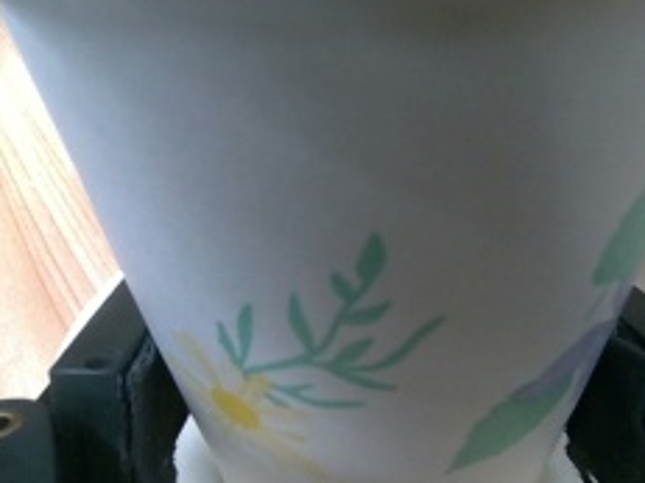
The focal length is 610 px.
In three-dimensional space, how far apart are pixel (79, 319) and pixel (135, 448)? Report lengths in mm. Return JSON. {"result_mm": 80}
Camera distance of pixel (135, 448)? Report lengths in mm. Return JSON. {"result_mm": 70}
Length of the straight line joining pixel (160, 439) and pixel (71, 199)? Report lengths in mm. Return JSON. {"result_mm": 115}
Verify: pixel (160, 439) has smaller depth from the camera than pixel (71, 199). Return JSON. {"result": true}
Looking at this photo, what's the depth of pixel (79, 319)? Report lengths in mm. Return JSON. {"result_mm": 142}
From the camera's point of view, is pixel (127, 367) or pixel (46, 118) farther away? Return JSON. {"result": "pixel (46, 118)"}
